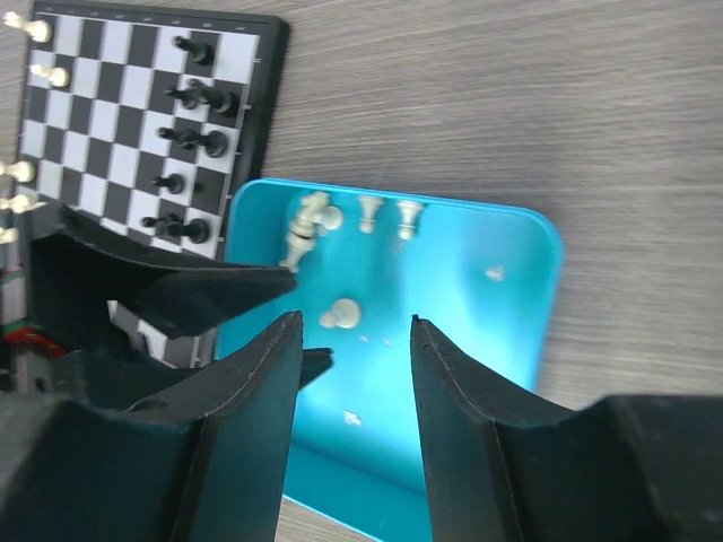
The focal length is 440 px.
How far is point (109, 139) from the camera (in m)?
0.367
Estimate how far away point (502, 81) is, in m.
0.251
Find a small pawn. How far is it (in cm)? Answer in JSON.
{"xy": [345, 313], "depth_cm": 29.1}
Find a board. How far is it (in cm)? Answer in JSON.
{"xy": [92, 141], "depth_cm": 37.6}
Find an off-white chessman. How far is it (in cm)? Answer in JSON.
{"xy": [38, 31], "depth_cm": 39.0}
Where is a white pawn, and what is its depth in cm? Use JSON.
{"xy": [59, 78], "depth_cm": 38.3}
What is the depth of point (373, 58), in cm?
28.2
